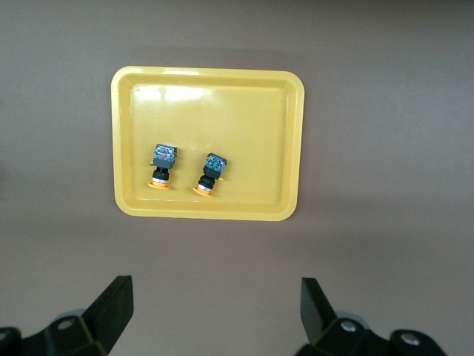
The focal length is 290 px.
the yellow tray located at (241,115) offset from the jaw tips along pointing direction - 38.0 cm
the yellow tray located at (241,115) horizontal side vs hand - Right
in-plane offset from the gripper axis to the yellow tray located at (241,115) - Right: 1.8 cm / up: 13.3 cm
